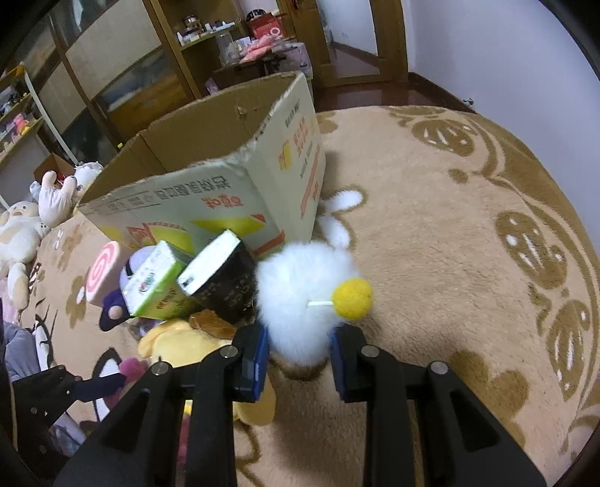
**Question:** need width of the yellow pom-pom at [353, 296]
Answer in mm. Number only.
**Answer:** 15

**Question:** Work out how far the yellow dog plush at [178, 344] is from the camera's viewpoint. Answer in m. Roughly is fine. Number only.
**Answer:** 0.12

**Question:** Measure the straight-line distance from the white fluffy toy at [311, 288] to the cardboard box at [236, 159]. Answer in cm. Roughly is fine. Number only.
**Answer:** 6

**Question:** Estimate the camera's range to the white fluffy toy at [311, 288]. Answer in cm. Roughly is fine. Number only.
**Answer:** 9

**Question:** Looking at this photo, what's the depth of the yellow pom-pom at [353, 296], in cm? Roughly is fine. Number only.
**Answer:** 8

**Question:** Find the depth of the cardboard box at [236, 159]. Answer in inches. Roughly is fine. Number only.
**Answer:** 4

